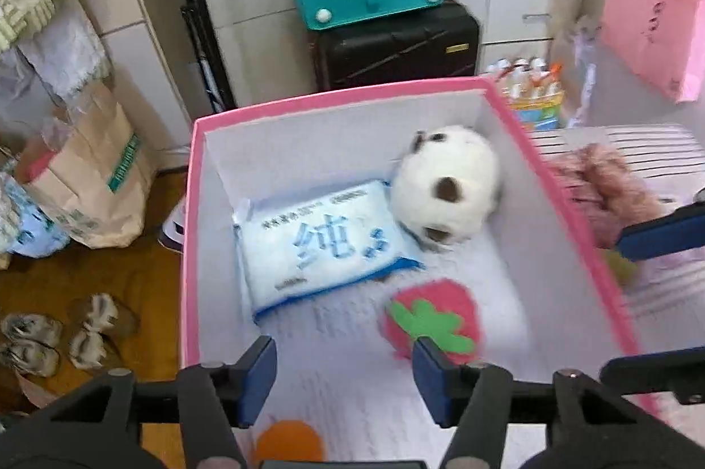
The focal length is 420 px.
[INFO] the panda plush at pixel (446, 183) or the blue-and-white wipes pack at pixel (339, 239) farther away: blue-and-white wipes pack
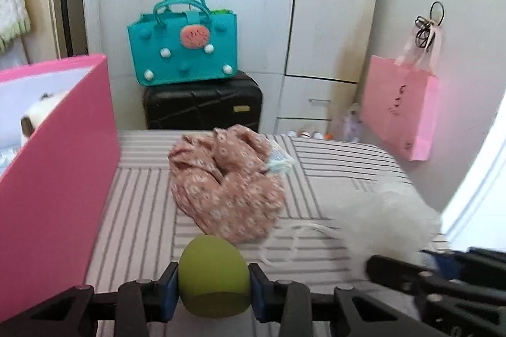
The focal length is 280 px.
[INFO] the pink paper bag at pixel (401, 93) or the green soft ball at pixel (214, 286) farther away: pink paper bag
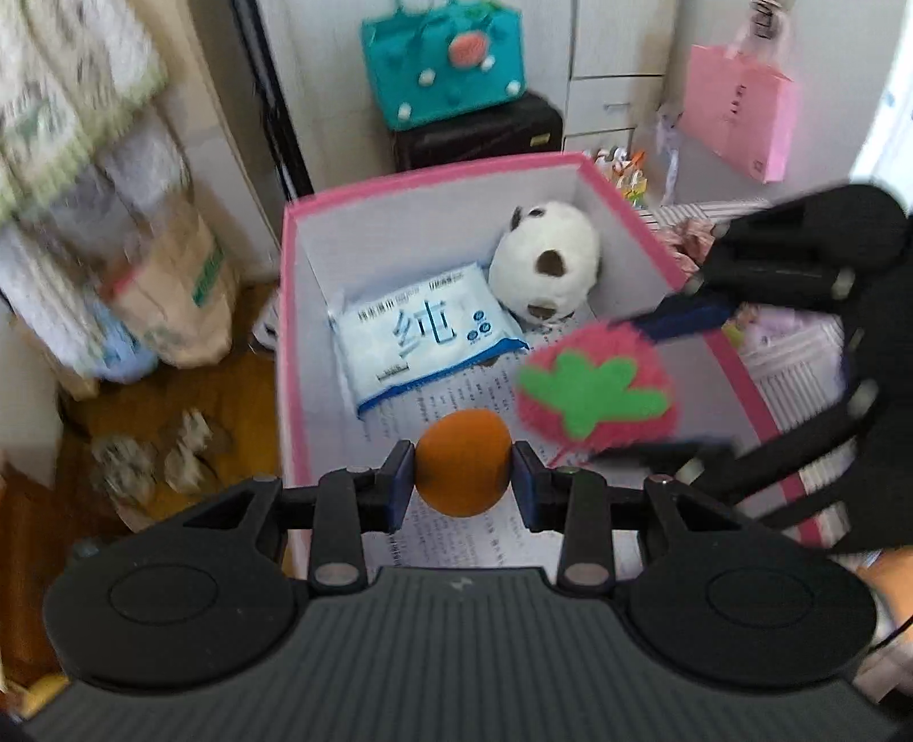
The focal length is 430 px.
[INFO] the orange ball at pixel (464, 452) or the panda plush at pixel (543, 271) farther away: panda plush
